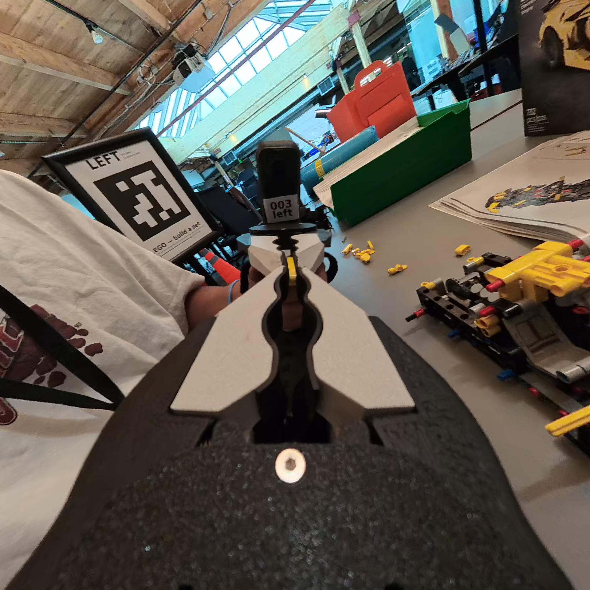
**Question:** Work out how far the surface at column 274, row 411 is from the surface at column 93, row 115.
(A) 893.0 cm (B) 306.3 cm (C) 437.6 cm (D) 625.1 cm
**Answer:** (D) 625.1 cm

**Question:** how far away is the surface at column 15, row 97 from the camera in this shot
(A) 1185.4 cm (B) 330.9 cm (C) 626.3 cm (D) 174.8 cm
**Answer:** (B) 330.9 cm

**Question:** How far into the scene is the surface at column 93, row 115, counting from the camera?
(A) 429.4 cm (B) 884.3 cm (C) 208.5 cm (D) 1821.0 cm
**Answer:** (A) 429.4 cm

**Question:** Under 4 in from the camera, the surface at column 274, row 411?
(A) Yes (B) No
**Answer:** (B) No

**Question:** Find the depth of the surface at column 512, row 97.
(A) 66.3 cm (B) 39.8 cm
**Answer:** (A) 66.3 cm

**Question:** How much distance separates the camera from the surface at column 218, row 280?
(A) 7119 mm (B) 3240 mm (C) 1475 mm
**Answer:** (B) 3240 mm

